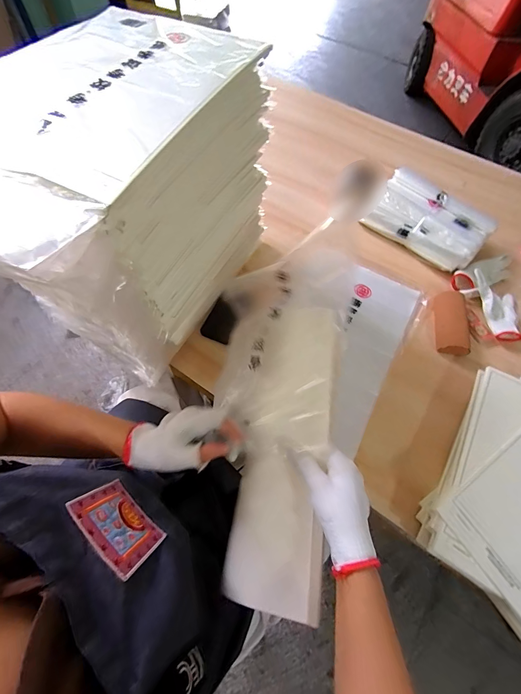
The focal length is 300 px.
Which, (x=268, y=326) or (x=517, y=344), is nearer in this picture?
(x=268, y=326)

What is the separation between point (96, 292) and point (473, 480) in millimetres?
628

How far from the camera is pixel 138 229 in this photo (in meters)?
0.35

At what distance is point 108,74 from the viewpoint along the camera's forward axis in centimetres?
36.7

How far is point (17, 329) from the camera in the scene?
150.3cm

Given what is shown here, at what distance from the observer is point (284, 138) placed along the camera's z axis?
3.334 feet

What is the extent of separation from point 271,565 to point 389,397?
1.340ft

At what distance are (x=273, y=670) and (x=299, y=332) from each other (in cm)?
130.4

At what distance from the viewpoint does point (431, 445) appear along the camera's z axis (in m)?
0.58

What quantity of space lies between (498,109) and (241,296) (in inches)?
101.52

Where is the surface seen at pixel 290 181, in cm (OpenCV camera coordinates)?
(9.4, -51.7, 93.0)

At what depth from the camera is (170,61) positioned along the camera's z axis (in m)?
0.39

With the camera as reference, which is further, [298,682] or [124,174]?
[298,682]

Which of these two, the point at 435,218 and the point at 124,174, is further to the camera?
the point at 435,218

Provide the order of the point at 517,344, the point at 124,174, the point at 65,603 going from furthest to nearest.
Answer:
the point at 517,344 → the point at 124,174 → the point at 65,603

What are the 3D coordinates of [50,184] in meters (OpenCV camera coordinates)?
(-0.204, -0.158, 0.289)

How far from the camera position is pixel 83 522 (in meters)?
0.25

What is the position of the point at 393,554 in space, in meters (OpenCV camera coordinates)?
(0.516, 0.802, 1.153)

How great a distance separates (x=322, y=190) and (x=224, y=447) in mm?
864

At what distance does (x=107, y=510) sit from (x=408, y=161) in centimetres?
127.9

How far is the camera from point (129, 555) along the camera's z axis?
262 millimetres

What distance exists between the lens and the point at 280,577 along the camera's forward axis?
1.129ft

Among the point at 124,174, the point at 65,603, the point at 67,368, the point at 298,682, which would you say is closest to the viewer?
the point at 65,603
